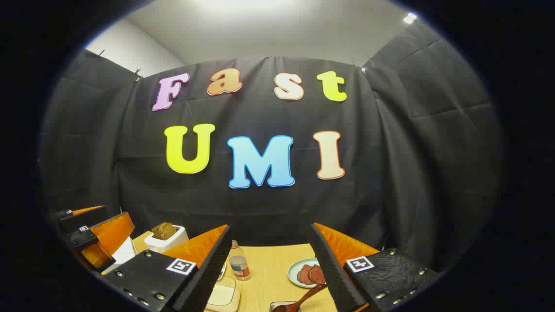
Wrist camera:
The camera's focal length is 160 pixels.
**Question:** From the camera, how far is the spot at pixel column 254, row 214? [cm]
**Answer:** 77.5

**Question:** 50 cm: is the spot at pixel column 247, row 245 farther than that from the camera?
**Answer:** Yes.

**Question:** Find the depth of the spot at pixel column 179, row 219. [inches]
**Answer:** 28.6

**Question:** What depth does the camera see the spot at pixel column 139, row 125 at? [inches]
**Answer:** 28.1

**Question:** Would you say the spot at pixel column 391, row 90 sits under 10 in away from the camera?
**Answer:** No.

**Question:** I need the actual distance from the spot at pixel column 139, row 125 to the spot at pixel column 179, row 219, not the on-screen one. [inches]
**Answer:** 29.4

